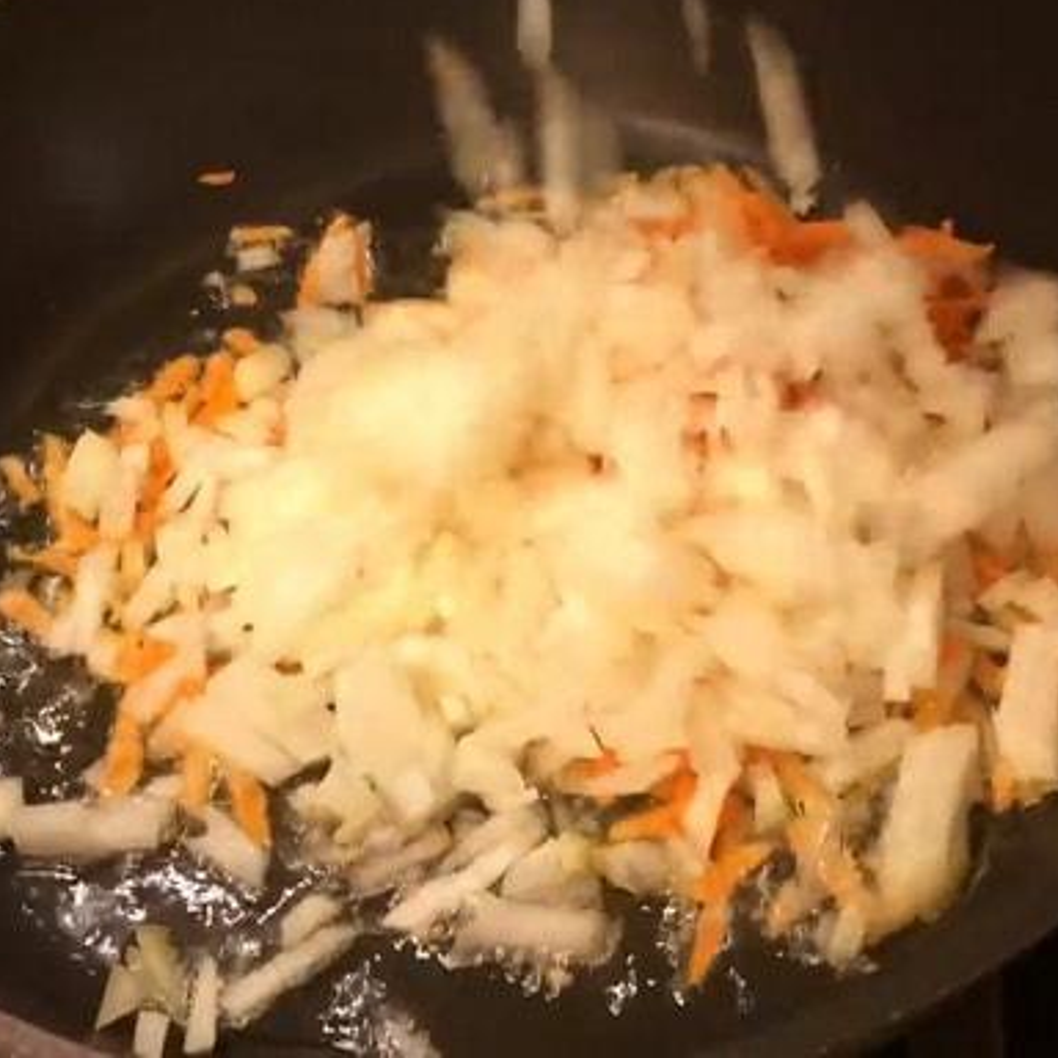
The physical width of the chopped onion near 927,825 comes out to 0.013 m.
In the real world, the longest dimension of the chopped onion near 927,825 is about 0.032 m.
The camera depth at the chopped onion near 927,825 is 0.492 m.
